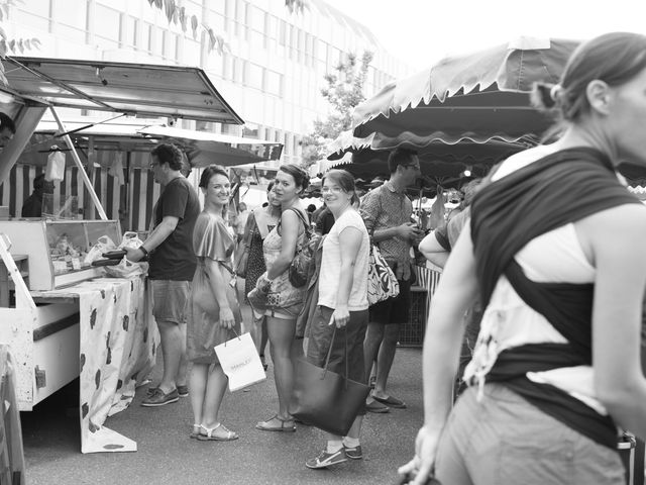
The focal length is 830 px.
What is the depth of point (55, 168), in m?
8.66
